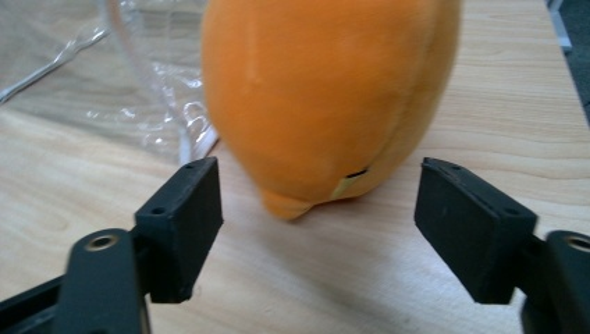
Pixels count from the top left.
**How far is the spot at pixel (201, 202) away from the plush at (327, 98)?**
Around 5 cm, point to point.

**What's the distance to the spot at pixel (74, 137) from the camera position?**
Roughly 24 cm from the viewpoint.

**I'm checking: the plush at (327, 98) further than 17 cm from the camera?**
no

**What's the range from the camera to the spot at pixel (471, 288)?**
I'd estimate 7 cm.

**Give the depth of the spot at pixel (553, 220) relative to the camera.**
14 cm, roughly.

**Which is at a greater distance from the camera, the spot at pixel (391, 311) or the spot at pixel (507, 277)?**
It would be the spot at pixel (391, 311).

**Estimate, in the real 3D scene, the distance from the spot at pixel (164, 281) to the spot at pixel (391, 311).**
Roughly 10 cm in a straight line.

